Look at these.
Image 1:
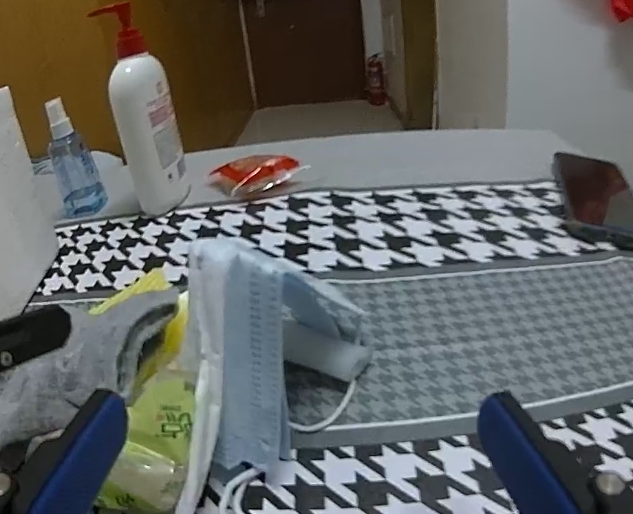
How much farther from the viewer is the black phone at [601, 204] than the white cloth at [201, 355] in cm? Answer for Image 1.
14.9

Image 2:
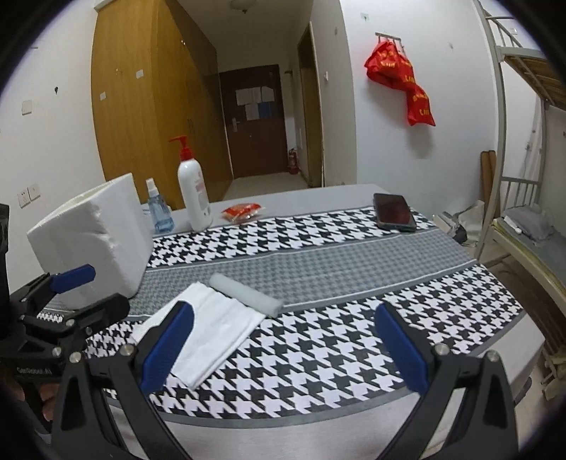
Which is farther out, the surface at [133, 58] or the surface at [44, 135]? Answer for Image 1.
surface at [44, 135]

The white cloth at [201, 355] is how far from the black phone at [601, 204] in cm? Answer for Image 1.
32.3

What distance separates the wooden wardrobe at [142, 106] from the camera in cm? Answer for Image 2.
101.8

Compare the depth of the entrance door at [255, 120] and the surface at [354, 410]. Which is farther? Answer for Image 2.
entrance door at [255, 120]

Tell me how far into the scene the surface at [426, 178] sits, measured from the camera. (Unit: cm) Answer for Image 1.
37.8

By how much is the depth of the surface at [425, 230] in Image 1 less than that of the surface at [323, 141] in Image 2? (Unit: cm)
160.5

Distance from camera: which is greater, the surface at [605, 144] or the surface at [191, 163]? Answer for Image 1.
surface at [605, 144]

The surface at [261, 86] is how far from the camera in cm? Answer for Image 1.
363.4

